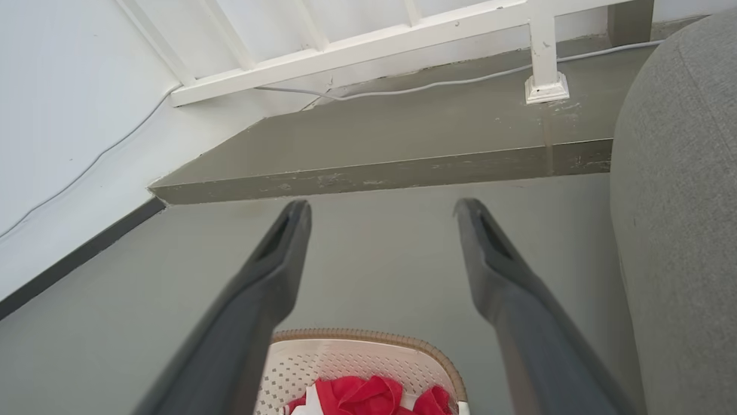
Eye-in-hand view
Could you work out the distance between point (164, 222) and point (107, 300)?
A: 30.9 in B: 16.5 in C: 8.8 in
C: 8.8 in
point (288, 112) vs point (643, 290), which is further away
A: point (288, 112) B: point (643, 290)
A: point (288, 112)
How far is point (439, 356) from me, looking through this camera?
A: 7.0 in B: 14.1 in
B: 14.1 in
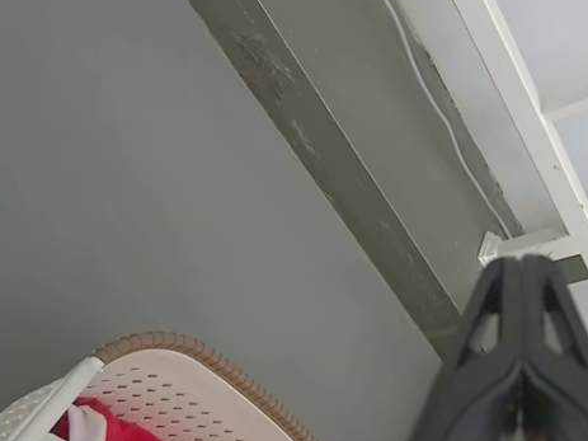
Could you work out the distance between point (333, 73) and point (121, 431)?
A: 9.4 in B: 17.2 in
B: 17.2 in
point (225, 192) vs point (495, 205), which is further away
A: point (225, 192) B: point (495, 205)
B: point (495, 205)
How far is point (295, 9) from me, looking through this camera?
A: 60.2 in B: 28.4 in
B: 28.4 in
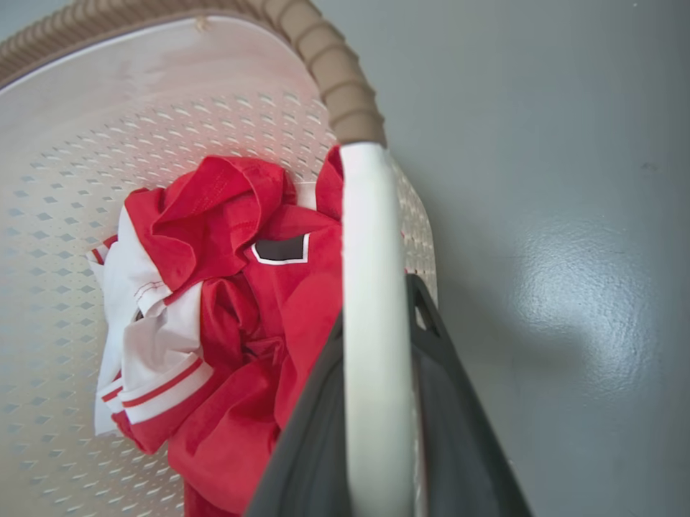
Could you work out the distance between point (121, 185) and point (185, 263)?
A: 0.7 in B: 6.0 in C: 2.9 in D: 1.4 in
C: 2.9 in
point (185, 263) vs point (101, 262), which is further away
A: point (101, 262) B: point (185, 263)
A: point (101, 262)
How far is point (169, 274) from me, looking through this camera?
A: 2.6 in B: 8.2 in C: 4.6 in
B: 8.2 in
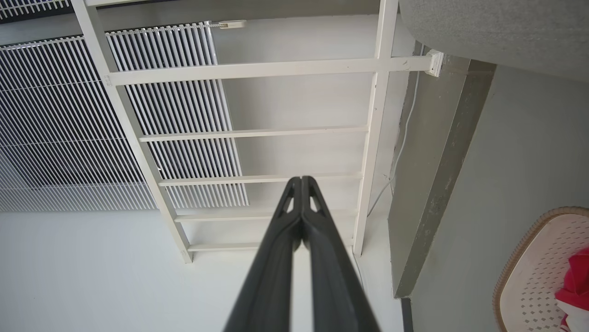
Could you work out the distance between point (230, 201) and point (407, 284)?
A: 16.5 in B: 34.0 in
B: 34.0 in
point (230, 68) vs point (230, 201), which is further away
A: point (230, 68) B: point (230, 201)
B: point (230, 201)
How far is point (171, 39) from me, looking through this camera?
A: 27.5 in B: 55.3 in
A: 27.5 in
